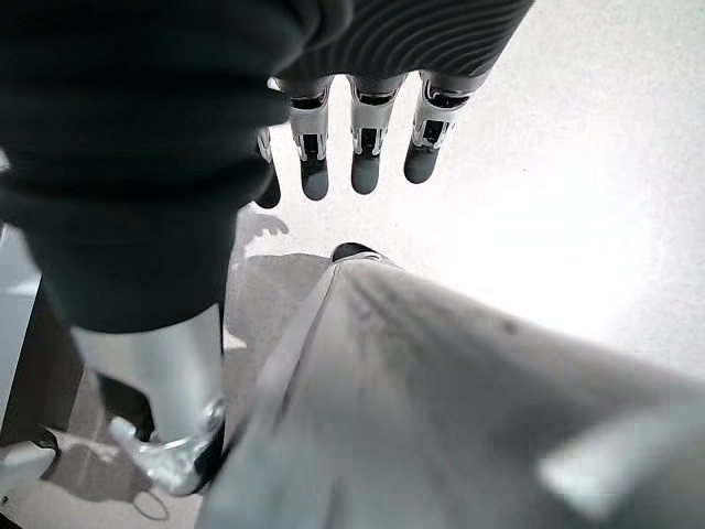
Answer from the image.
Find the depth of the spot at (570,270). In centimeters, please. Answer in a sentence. I'd say 49.7 centimetres.
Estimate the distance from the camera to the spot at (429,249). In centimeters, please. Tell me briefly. Close to 53.3 centimetres.
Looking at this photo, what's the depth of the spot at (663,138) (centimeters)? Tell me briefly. Roughly 46.4 centimetres.
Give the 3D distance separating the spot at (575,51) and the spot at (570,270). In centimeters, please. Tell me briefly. Just about 31.4 centimetres.
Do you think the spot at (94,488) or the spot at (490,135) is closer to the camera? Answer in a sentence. It looks like the spot at (490,135) is nearer.
